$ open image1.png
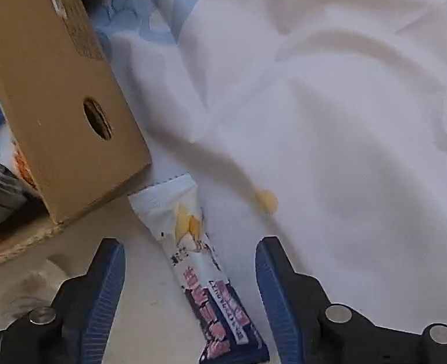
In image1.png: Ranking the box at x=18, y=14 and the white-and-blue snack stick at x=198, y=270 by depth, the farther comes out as the white-and-blue snack stick.
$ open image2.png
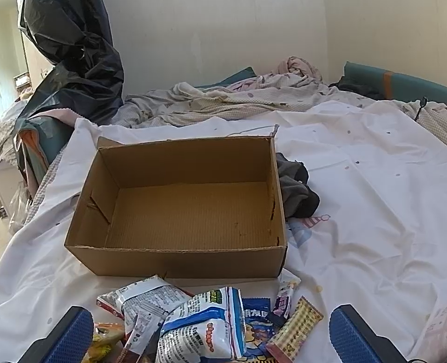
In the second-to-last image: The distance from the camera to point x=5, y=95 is 8.4 centimeters.
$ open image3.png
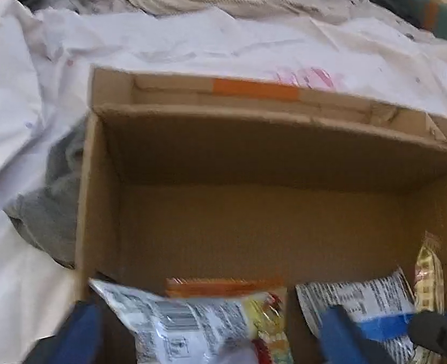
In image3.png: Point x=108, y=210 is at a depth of 19.8 centimeters.
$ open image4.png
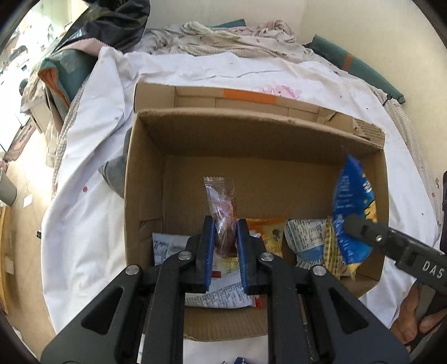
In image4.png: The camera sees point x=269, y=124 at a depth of 13.2 centimeters.
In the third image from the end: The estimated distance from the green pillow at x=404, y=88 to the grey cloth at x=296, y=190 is 107.8 centimeters.
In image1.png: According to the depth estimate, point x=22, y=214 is 14.6 centimeters from the camera.
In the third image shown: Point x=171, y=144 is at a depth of 20.2 centimeters.
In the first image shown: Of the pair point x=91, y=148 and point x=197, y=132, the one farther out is point x=197, y=132.
